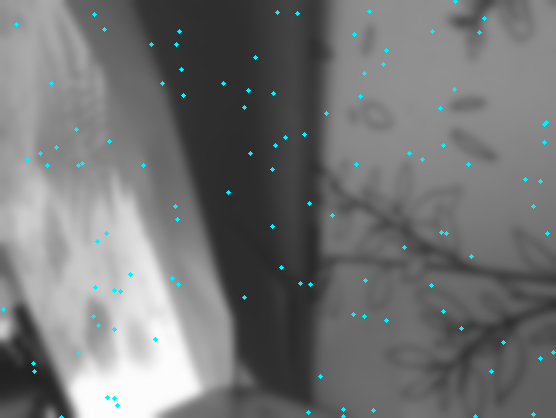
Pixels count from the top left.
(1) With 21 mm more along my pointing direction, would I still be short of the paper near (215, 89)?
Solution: no
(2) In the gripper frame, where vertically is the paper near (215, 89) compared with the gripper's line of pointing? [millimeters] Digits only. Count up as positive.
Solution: 60
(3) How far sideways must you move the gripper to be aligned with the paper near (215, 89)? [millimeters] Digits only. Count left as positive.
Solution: 4
